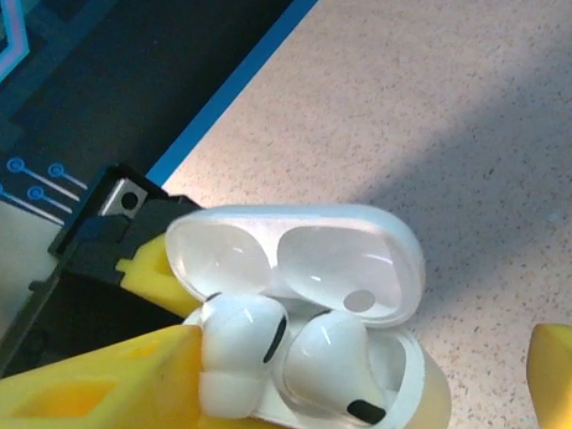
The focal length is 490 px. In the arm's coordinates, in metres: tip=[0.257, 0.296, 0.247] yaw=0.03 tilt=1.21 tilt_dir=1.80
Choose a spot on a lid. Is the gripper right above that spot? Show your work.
Lid: pixel (297, 262)
Where the gripper would land: (366, 350)
Offset right in the image ≈ -0.011 m
Offset up in the image ≈ 0.016 m
Image right, in the arm's axes = (cos(yaw), sin(yaw)) = (cos(0.03), sin(0.03)) = (1.000, 0.030)
Image up, in the arm's axes = (-sin(yaw), cos(yaw)) = (-0.030, 1.000)
Move = offset right × image right + offset up × image up = -0.011 × (1.000, 0.030) + 0.016 × (-0.030, 1.000) = (-0.011, 0.016) m
Goal = tip + move = (0.257, 0.296) + (-0.011, 0.016) = (0.246, 0.312) m
Length of the move = √((-0.011)² + 0.016²) = 0.019 m
Lined up (within 0.02 m)? 0.019 < 0.02, so yes
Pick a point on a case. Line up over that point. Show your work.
Case: pixel (398, 408)
Where the gripper would land: (366, 350)
Offset right in the image ≈ 0.002 m
Offset up in the image ≈ -0.009 m
Image right, in the arm's axes = (cos(yaw), sin(yaw)) = (cos(0.03), sin(0.03)) = (1.000, 0.030)
Image up, in the arm's axes = (-sin(yaw), cos(yaw)) = (-0.030, 1.000)
Move = offset right × image right + offset up × image up = 0.002 × (1.000, 0.030) + (-0.009) × (-0.030, 1.000) = (0.002, -0.009) m
Goal = tip + move = (0.257, 0.296) + (0.002, -0.009) = (0.259, 0.287) m
Length of the move = √(0.002² + (-0.009)²) = 0.009 m
Already lined up (within 0.02 m)? 0.009 < 0.02, so yes
